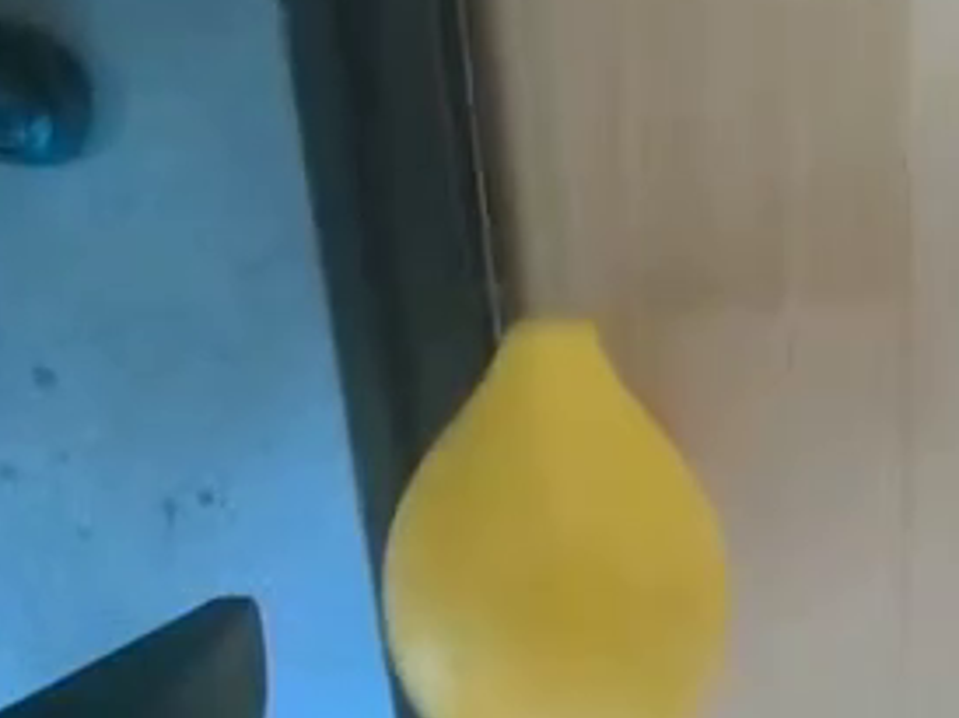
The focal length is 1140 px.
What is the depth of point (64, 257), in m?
0.160
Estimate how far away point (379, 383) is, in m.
0.154
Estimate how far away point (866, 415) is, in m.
0.153
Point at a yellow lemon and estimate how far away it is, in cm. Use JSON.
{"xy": [558, 548], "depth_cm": 13.8}
